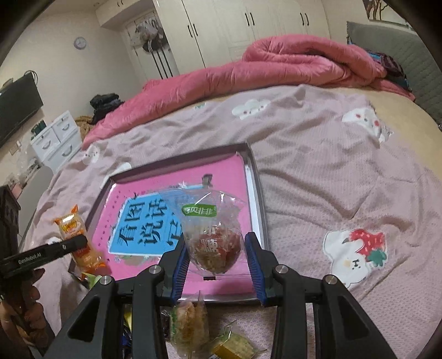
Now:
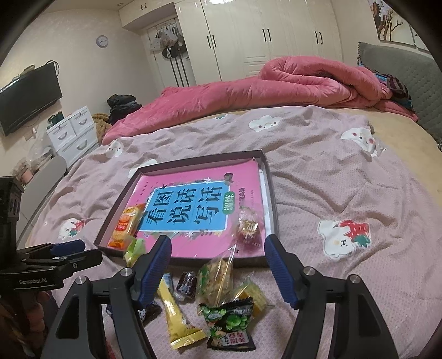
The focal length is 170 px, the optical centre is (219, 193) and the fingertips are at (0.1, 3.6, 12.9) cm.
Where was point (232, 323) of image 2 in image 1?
out of view
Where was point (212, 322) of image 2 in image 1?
out of view
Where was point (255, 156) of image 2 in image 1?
[238, 150]
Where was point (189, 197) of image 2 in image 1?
[161, 210]
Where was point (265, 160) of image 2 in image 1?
[251, 155]
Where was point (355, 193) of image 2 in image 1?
[368, 192]
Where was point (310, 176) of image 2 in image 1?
[311, 172]
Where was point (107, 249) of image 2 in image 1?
[80, 277]
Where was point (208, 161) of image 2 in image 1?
[183, 161]
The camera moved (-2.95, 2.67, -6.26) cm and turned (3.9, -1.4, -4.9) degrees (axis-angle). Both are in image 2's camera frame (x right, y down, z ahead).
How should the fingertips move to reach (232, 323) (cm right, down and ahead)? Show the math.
Match in image 1: out of view, so can't triangulate
Depth ≈ 11.9 cm
Right of the camera ≈ 1.2 cm
Down from the camera ≈ 11.7 cm
Offset = (right, down, depth) − fingertips = (1.2, 11.7, 11.9) − (0.1, 3.6, 12.9) = (1.1, 8.1, -1.0) cm
Is that point where the fingertips would close? no
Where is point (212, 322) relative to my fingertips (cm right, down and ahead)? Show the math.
Match in image 1: out of view, so can't triangulate
Depth ≈ 12.2 cm
Right of the camera ≈ -0.6 cm
Down from the camera ≈ 11.9 cm
Offset = (right, down, depth) − fingertips = (-0.6, 11.9, 12.2) − (0.1, 3.6, 12.9) = (-0.7, 8.3, -0.7) cm
Is that point where the fingertips would close? no
